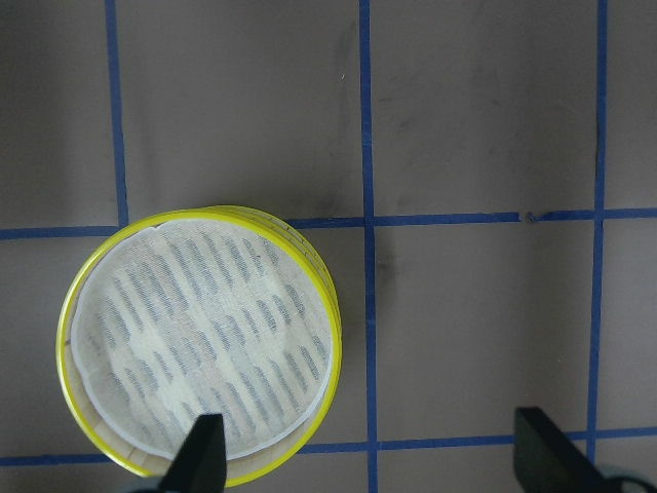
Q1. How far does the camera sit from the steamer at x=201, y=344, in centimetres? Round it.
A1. 41 cm

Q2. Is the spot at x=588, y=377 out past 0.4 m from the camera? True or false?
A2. true

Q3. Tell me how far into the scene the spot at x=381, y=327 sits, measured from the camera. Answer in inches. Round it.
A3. 19 in

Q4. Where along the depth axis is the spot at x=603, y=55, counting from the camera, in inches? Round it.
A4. 19 in

